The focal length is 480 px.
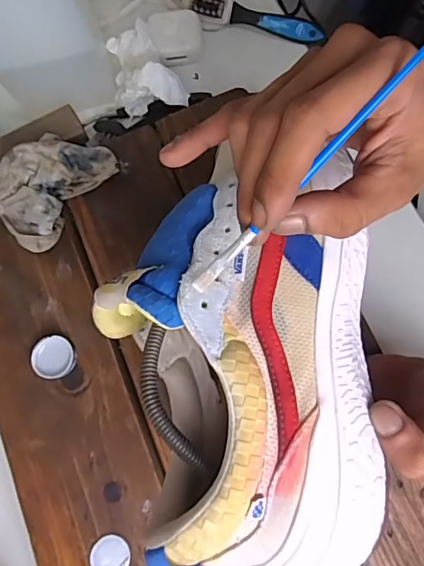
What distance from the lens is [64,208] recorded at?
403 millimetres

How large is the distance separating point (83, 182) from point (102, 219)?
3.4 cm

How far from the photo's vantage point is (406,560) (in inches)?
13.58

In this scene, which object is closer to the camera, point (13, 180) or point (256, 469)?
point (256, 469)

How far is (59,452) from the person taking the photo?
0.371 metres

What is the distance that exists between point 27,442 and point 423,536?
0.290 meters

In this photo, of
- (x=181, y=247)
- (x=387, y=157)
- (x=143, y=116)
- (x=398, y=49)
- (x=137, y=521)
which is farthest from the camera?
(x=143, y=116)

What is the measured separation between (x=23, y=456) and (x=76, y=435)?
0.040 meters

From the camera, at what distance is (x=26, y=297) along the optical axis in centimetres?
39.3

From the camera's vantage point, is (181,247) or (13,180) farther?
(13,180)

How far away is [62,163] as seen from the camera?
380 millimetres

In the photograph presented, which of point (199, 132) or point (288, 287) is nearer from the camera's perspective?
point (199, 132)

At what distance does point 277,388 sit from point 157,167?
0.233m

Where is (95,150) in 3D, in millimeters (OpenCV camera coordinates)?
(-95, -109, 393)

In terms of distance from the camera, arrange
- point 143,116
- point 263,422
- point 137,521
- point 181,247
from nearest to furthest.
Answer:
1. point 263,422
2. point 181,247
3. point 137,521
4. point 143,116

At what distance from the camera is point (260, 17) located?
0.453 meters

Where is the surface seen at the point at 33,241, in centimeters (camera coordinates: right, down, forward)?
(-13.8, -3.3, 38.4)

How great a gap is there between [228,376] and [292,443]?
0.150 feet

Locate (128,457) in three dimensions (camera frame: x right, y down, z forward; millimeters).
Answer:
(-60, 125, 369)

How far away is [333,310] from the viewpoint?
26.5 cm

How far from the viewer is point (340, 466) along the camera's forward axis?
0.240 meters

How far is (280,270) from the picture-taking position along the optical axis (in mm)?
265

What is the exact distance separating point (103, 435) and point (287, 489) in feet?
0.582
